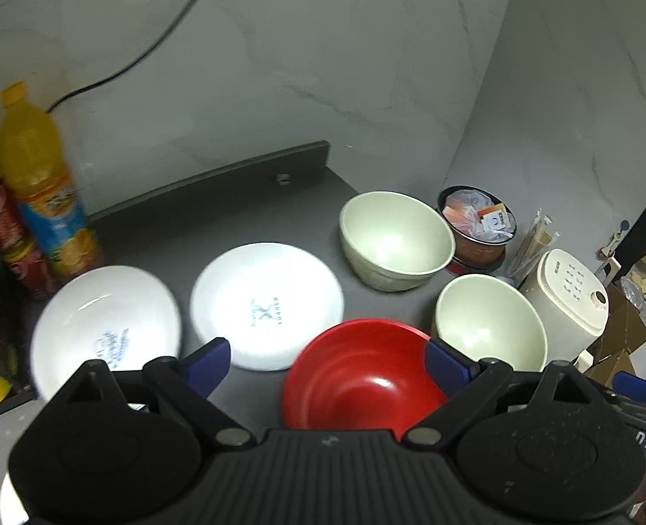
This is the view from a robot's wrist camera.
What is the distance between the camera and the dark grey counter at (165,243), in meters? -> 0.432 meters
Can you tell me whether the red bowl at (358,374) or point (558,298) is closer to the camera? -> the red bowl at (358,374)
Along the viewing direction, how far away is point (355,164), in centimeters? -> 68.1 centimeters
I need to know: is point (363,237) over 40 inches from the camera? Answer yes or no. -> no
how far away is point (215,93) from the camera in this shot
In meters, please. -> 0.391 meters
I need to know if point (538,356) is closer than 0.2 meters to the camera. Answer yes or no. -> no
